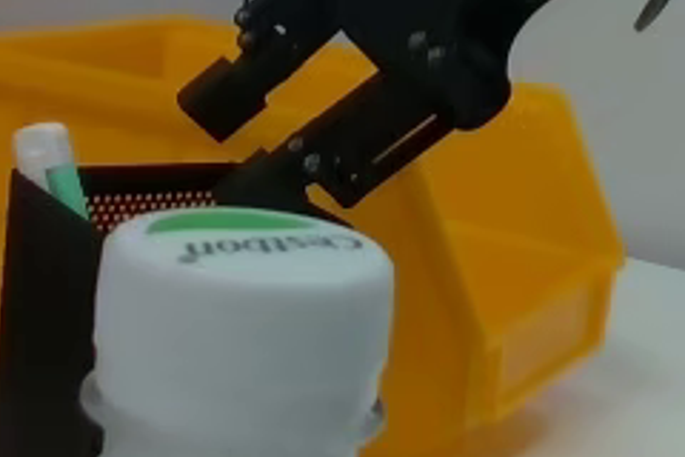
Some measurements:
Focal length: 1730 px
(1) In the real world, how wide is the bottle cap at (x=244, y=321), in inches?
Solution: 1.2 inches
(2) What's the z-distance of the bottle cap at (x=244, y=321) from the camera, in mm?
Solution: 175 millimeters
